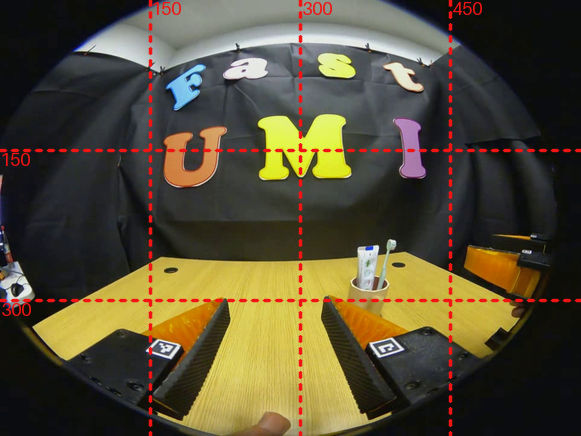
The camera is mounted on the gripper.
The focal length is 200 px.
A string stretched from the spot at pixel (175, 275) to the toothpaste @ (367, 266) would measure 0.56 m.
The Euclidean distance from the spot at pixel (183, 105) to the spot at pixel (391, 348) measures 1.04 m.
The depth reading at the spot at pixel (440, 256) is 0.67 m.
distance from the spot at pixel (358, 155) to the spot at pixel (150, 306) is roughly 0.84 m
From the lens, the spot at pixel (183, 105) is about 0.65 m away.
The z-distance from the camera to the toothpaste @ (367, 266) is 0.31 m.
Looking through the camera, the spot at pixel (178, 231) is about 0.67 m away.
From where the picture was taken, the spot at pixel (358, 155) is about 0.67 m away.
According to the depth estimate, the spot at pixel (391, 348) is 0.06 m from the camera.
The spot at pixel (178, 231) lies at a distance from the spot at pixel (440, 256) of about 1.14 m.
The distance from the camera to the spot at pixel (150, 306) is 0.32 m.
